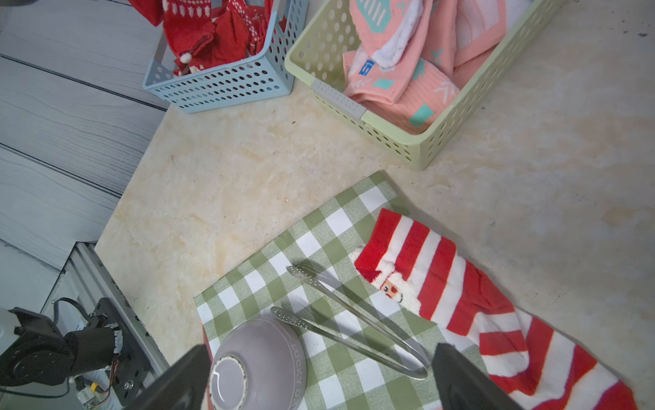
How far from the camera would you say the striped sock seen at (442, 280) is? Approx. 21.5 cm
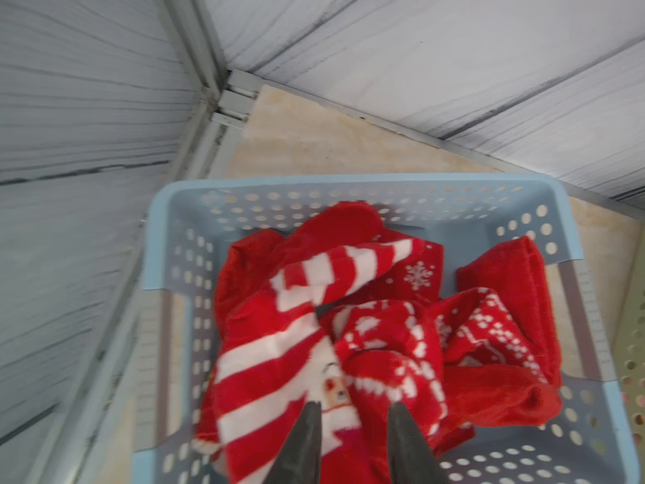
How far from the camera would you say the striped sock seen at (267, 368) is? Approx. 17.0 cm
